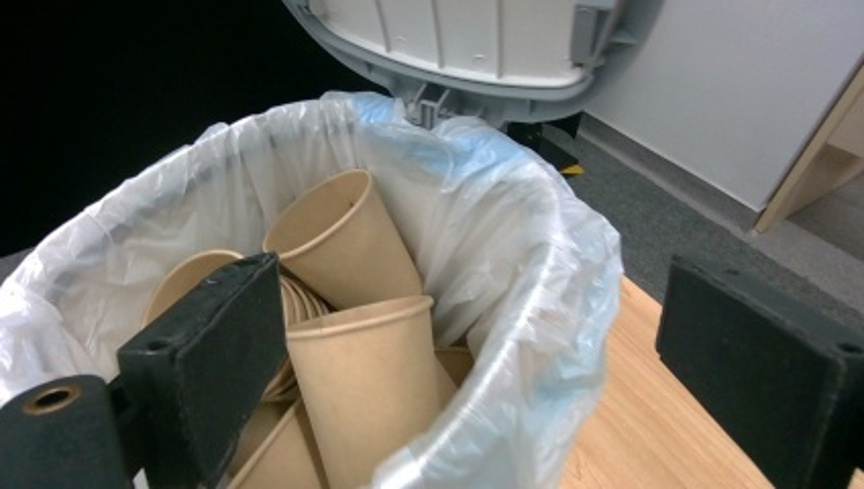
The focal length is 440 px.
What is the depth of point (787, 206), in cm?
134.3
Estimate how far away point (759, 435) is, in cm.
7.1
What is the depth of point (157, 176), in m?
0.210
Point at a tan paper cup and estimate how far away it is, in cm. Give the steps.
Position in the image: (335, 239)
Opposite edges: (296, 273), (394, 227)
Size in the image = √((394 - 296)² + (273 - 227)²) = 108 px
Physical size ≈ 6.0 cm
Depth = focal length × physical size / size in the image = 440 × 6.0 / 108 = 24.4 cm
